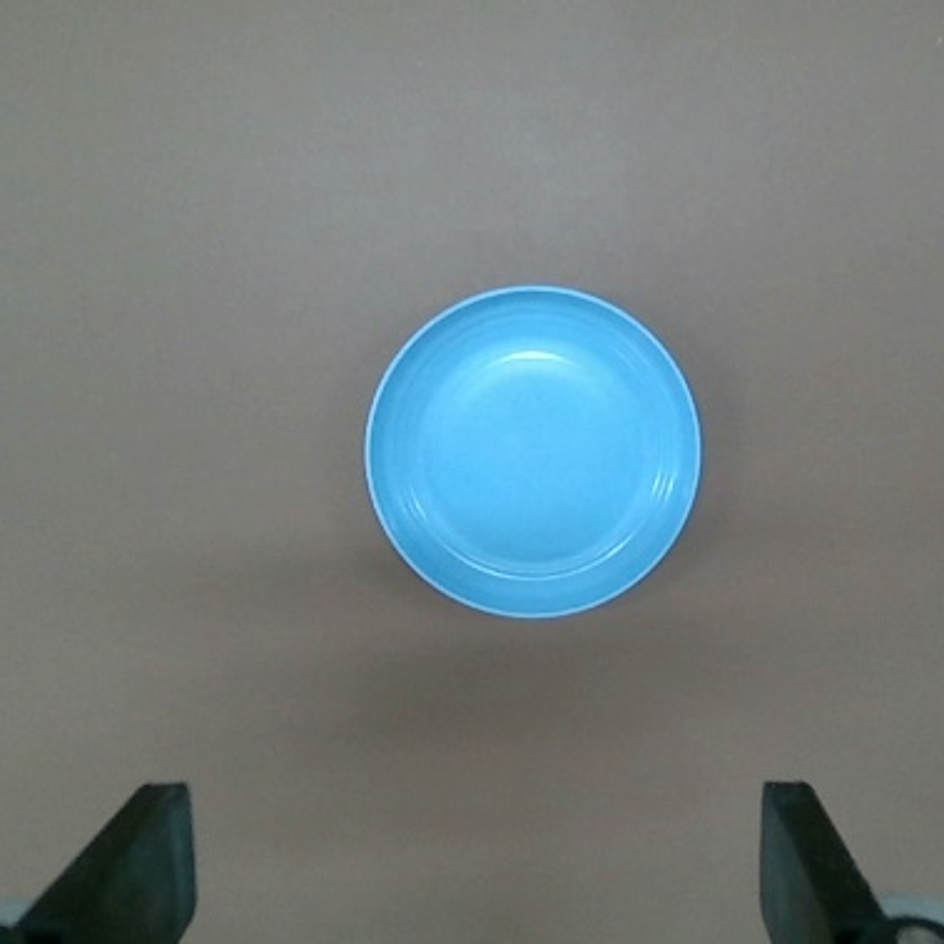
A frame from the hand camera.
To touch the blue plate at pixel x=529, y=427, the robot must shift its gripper 0.1 inches to the right, 1.3 inches up and 16.7 inches forward.
